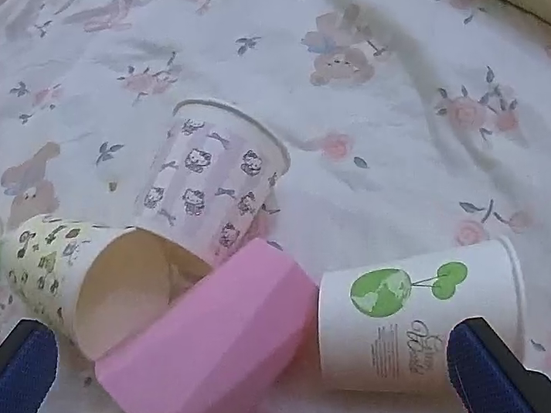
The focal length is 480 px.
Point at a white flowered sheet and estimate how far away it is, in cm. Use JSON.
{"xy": [425, 154], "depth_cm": 27.2}
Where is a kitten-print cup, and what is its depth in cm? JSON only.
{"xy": [212, 177], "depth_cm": 22.1}
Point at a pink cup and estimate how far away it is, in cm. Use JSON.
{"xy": [208, 355], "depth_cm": 18.1}
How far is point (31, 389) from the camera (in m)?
0.095
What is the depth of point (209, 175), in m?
0.222
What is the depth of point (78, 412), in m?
0.226
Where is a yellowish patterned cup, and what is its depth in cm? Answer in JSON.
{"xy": [84, 285], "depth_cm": 19.5}
